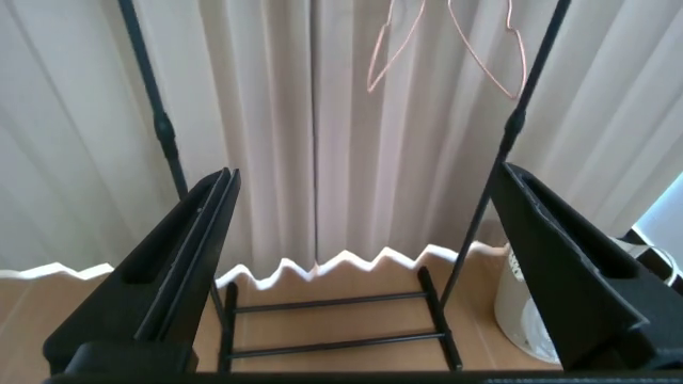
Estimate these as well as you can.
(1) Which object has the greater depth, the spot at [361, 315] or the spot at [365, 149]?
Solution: the spot at [361, 315]
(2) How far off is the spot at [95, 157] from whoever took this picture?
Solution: 39.2 in
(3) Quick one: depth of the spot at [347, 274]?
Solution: 56.9 in
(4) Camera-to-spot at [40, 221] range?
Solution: 46.8 in
